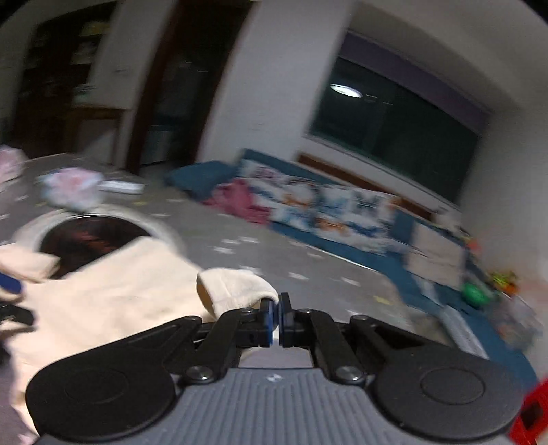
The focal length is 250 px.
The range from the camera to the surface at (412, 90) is 2.14 meters.
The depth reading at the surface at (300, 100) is 1.82 meters.
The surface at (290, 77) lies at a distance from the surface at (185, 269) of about 1.93 meters.
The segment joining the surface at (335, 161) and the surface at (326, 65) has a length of 0.93 meters.
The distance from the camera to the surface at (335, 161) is 2.32 meters.
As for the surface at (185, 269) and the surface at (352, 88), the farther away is the surface at (352, 88).
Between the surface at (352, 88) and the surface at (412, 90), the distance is 0.70 meters.
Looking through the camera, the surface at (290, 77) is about 1.75 meters away.
